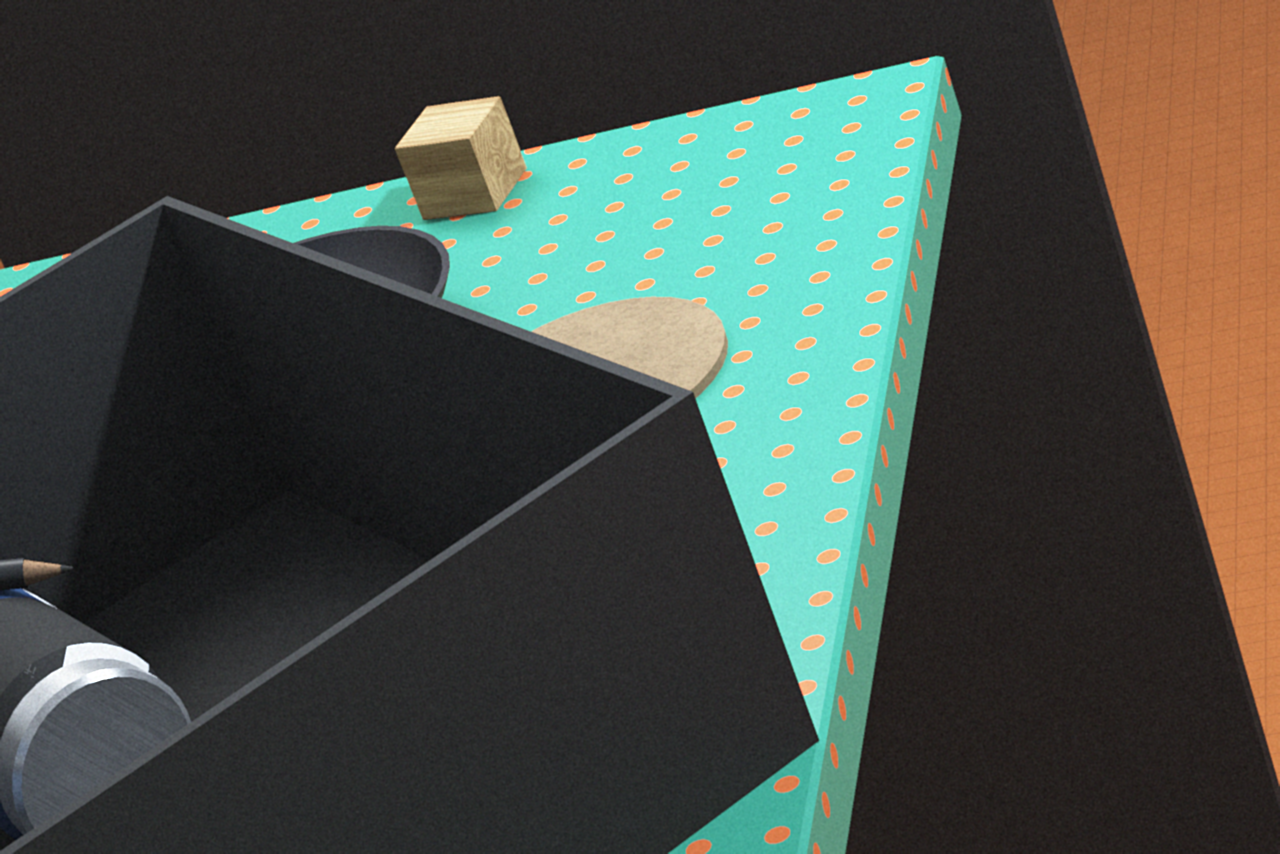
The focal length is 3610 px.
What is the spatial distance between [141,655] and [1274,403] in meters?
1.814

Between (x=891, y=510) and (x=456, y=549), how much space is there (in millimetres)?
261

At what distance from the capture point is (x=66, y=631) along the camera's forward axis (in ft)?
3.589

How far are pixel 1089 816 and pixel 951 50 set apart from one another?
17.23 inches

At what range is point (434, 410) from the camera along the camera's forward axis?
3.666 ft

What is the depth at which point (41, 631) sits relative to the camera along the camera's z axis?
3.587 feet

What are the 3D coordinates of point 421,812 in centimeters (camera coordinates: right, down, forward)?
(-5.8, 10.2, 95.6)

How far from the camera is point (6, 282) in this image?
59.41 inches

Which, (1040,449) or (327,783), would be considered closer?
(327,783)

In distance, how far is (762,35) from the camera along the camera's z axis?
1.640 m

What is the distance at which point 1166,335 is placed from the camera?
9.920ft

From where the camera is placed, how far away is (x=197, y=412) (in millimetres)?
1234

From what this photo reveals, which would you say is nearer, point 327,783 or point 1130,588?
point 327,783

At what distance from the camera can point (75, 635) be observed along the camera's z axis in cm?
109.1

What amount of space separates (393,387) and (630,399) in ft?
0.499

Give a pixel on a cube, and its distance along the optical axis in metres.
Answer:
[461,158], 1.404 metres

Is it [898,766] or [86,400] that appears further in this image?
[898,766]

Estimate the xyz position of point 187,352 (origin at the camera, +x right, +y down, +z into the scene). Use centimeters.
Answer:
(-15.4, -2.5, 122.6)
